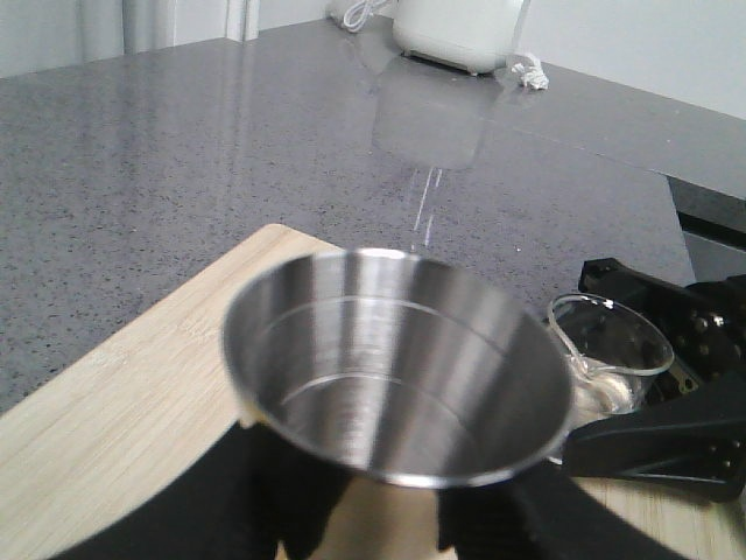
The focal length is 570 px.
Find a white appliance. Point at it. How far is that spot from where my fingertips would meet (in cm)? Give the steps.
Where the fingertips would meet: at (371, 420), depth ≈ 11.6 cm
White appliance: at (461, 28), depth ≈ 93.1 cm
Forward = object depth − fingertip depth = 93.1 − 11.6 = 81.5 cm
Right of the fingertips ≈ 14.1 cm
Down from the fingertips ≈ -40.0 cm
Total distance = √(forward² + right² + down²) = √(81.5² + 14.1² + (-40.0)²) = 91.9 cm
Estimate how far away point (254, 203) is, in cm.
42.5
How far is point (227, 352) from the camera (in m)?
0.071
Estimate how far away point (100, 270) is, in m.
0.318
